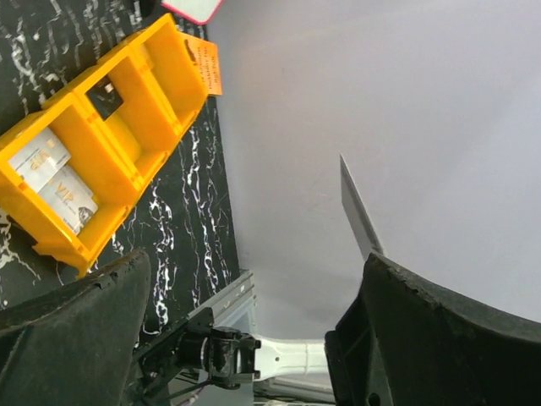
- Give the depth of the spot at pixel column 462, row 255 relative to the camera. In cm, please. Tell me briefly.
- 68.6 centimeters or so.
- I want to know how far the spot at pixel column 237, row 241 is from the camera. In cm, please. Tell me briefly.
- Looks like 85.6 centimeters.
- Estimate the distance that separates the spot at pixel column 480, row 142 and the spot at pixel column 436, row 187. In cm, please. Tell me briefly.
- About 10.4 centimeters.
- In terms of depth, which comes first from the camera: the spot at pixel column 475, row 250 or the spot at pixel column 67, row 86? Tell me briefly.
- The spot at pixel column 67, row 86, it seems.
